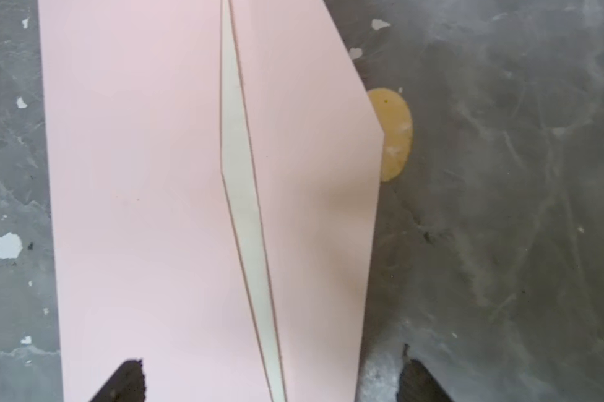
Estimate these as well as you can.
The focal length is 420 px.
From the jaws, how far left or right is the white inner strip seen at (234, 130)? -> 0.012 metres to the left
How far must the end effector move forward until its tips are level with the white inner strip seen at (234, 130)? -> approximately 0.092 metres
